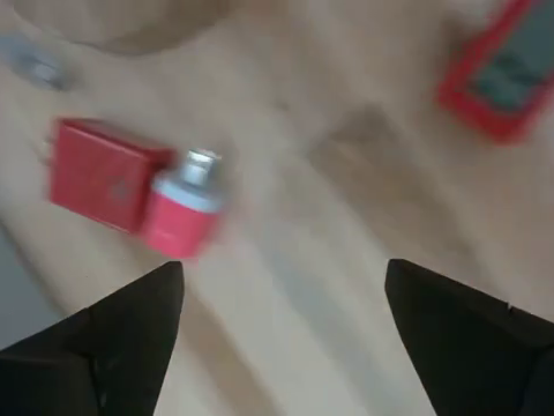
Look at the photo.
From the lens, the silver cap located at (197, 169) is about 18.1 cm away.
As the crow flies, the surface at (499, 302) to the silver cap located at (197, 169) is 13.7 cm.
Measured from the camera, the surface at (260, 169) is 18.8 cm away.
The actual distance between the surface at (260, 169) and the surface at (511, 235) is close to 11.7 cm.
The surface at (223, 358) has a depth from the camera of 21.8 cm.
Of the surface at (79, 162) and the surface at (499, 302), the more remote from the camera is the surface at (79, 162).
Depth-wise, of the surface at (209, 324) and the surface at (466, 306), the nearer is the surface at (466, 306).
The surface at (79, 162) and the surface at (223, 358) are 13.5 cm apart.
